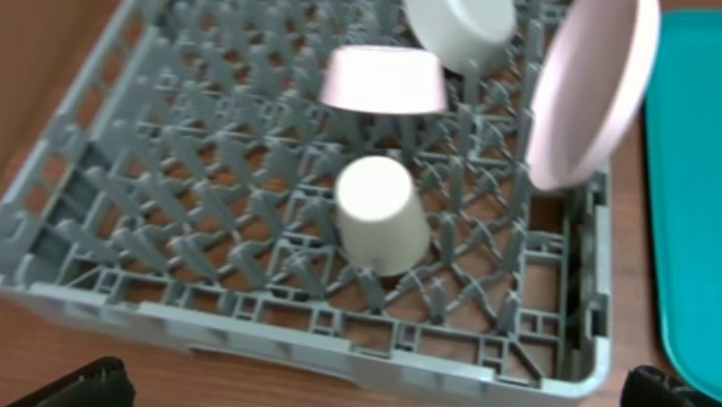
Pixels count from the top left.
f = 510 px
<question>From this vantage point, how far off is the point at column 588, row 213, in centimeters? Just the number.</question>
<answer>38.6</answer>
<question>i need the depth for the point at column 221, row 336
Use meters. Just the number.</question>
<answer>0.379</answer>
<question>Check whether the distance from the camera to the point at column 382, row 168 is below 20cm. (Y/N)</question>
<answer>N</answer>
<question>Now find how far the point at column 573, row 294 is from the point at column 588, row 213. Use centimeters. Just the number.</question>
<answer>7.2</answer>
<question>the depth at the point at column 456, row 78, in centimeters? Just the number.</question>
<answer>52.8</answer>
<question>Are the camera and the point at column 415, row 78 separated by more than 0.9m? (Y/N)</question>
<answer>N</answer>
